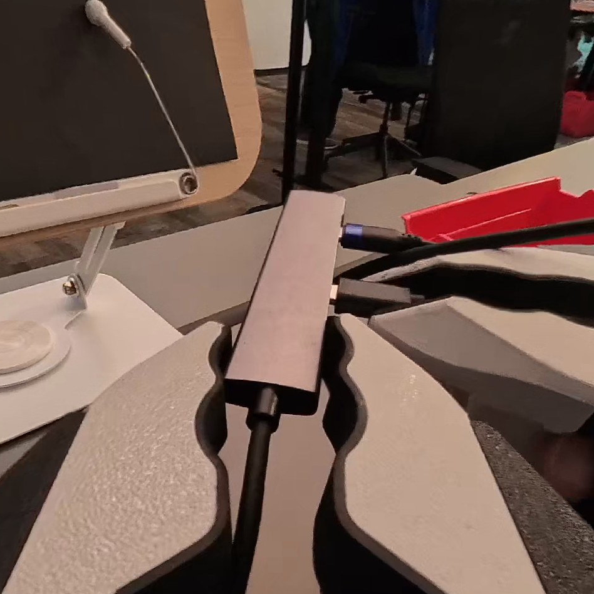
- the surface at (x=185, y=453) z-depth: 3 inches
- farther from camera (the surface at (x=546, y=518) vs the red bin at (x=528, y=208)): The red bin at (x=528, y=208)
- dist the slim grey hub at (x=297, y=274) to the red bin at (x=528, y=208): 16 inches
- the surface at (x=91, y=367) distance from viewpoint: 14 inches
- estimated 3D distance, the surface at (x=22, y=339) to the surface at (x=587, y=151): 47 inches
